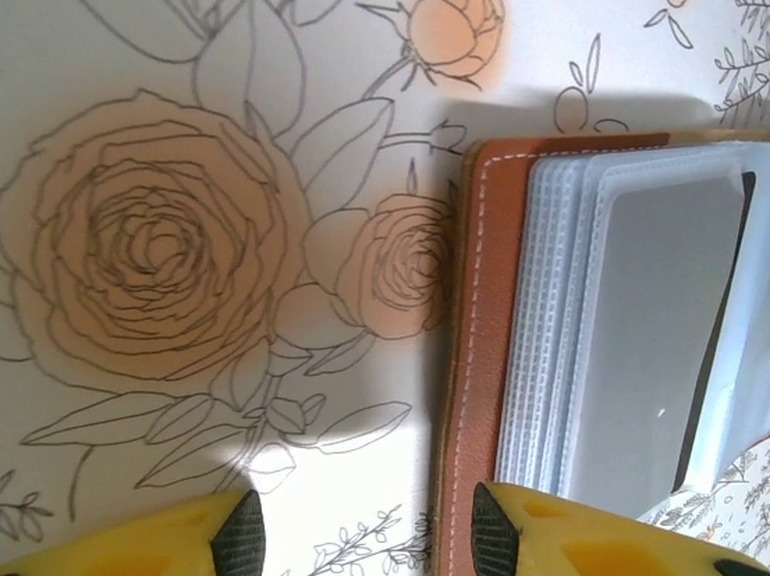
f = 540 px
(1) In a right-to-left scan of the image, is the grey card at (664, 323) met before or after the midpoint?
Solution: before
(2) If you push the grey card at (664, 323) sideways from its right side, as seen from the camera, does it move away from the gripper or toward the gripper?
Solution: toward the gripper
